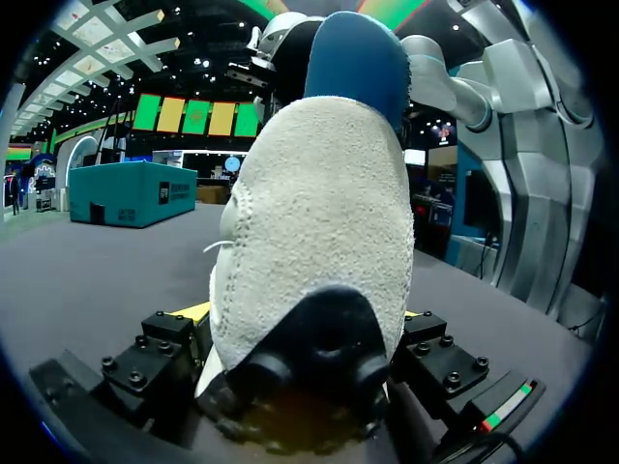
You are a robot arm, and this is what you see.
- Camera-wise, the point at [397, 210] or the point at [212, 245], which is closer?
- The point at [397, 210].
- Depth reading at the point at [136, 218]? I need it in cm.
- About 32.4 cm.
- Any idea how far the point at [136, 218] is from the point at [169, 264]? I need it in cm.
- About 23.0 cm.
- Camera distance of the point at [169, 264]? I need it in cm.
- About 20.7 cm.
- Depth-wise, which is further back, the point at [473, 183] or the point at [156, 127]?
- The point at [156, 127].
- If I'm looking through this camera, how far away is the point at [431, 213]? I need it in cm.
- About 354.7 cm.
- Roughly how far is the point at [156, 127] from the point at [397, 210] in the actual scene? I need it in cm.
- About 602.2 cm.
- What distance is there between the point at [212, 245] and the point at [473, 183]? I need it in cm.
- About 139.4 cm.
